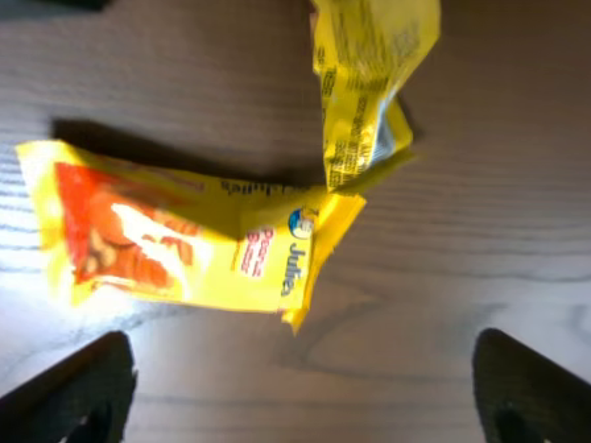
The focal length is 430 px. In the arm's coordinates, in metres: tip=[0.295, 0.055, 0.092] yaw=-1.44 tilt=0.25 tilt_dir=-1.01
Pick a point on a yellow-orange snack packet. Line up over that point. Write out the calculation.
Yellow-orange snack packet: at (182, 236)
Spot straight below the gripper: (255, 240)
Gap right in the picture ≈ -0.026 m
Gap up in the picture ≈ 0.004 m
Picture right, in the arm's axes = (cos(yaw), sin(yaw)) = (cos(-1.44), sin(-1.44)) = (0.130, -0.991)
Picture up, in the arm's axes = (-sin(yaw), cos(yaw)) = (0.991, 0.130)
Move = gap right × picture right + gap up × picture up = -0.026 × (0.130, -0.991) + 0.004 × (0.991, 0.130) = (0.001, 0.026) m
New position = tip + move = (0.295, 0.055) + (0.001, 0.026) = (0.296, 0.081) m
Length of the move = √(0.001² + 0.026²) = 0.026 m
Lined up before moving (within 0.02 m)? 0.026 ≥ 0.02, so no
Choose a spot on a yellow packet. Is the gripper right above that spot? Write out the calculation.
Yellow packet: at (377, 19)
Spot straight below the gripper: (255, 240)
Gap right in the picture ≈ 0.039 m
Gap up in the picture ≈ 0.076 m
Picture right, in the arm's axes = (cos(yaw), sin(yaw)) = (cos(-1.44), sin(-1.44)) = (0.130, -0.991)
Picture up, in the arm's axes = (-sin(yaw), cos(yaw)) = (0.991, 0.130)
Move = gap right × picture right + gap up × picture up = 0.039 × (0.130, -0.991) + 0.076 × (0.991, 0.130) = (0.080, -0.029) m
New position = tip + move = (0.295, 0.055) + (0.080, -0.029) = (0.375, 0.026) m
Length of the move = √(0.080² + (-0.029)²) = 0.085 m
Lined up (within 0.02 m)? 0.085 ≥ 0.02, so no
